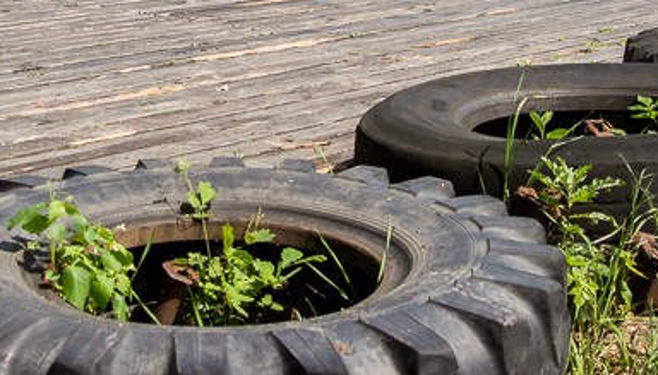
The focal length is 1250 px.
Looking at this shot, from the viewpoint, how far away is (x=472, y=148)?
9.03 ft

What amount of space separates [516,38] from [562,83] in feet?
8.17

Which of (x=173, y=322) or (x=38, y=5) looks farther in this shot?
(x=38, y=5)

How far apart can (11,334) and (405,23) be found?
478 cm

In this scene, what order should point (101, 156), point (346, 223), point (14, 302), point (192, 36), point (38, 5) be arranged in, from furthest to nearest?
1. point (38, 5)
2. point (192, 36)
3. point (101, 156)
4. point (346, 223)
5. point (14, 302)

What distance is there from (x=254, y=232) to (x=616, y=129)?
4.86 ft

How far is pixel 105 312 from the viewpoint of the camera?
2216 mm

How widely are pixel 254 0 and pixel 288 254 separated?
5131mm

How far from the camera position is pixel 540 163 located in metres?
2.66

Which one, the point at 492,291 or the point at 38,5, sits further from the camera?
the point at 38,5

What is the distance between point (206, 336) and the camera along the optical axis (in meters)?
1.77

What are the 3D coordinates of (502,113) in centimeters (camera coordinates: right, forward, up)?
(47, 338, 20)

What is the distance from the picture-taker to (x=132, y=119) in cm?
418

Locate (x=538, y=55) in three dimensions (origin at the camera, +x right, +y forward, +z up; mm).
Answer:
(920, 5454, 578)

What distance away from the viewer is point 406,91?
3355mm

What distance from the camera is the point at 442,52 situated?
18.2 feet

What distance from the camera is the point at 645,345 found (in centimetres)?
238

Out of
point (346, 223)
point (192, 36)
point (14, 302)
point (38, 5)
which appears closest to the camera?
point (14, 302)

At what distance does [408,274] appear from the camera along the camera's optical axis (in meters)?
2.08

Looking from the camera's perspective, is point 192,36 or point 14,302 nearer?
point 14,302

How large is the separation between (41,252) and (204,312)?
313 mm

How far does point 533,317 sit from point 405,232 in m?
0.38

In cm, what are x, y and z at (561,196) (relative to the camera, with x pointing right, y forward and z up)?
(48, 259, -2)
